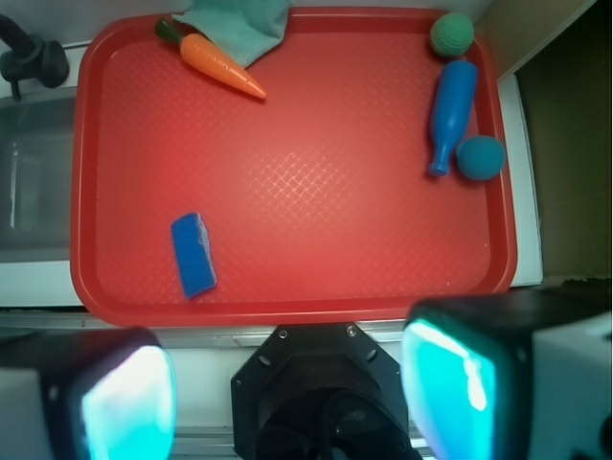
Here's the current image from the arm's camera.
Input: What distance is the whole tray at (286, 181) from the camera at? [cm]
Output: About 29.3 centimeters from the camera.
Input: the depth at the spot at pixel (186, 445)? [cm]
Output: I'd estimate 26.9 centimeters.
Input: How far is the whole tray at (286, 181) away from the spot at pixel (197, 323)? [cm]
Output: I get 14.8 centimeters.
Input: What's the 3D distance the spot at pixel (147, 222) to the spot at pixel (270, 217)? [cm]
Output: approx 11.2 centimeters
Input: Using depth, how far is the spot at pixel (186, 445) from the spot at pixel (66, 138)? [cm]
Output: It comes to 30.6 centimeters.
